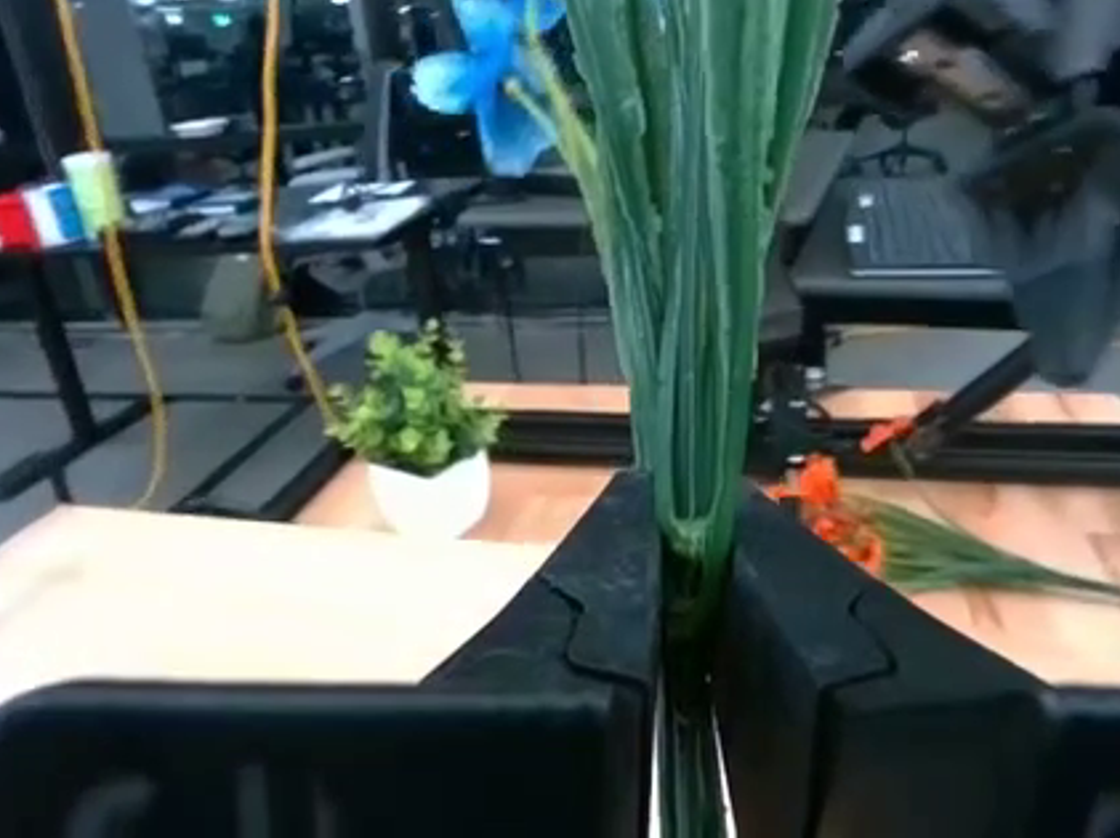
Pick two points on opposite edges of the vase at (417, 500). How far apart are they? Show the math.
Actual size ≈ 8.8 cm
Endpoints: (375, 504), (487, 494)
Size in pixels = √((487 - 375)² + (504 - 494)²) = 112 px
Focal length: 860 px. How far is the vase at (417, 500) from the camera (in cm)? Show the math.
Distance = focal length · actual size / size in pixels = 860 · 8.8 / 112 = 67.6 cm
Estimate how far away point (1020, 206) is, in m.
0.28
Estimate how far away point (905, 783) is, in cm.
4.6
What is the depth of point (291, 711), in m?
0.04
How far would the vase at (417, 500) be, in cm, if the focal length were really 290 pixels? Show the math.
Distance = focal length · actual size / size in pixels = 290 · 8.8 / 112 = 22.8 cm
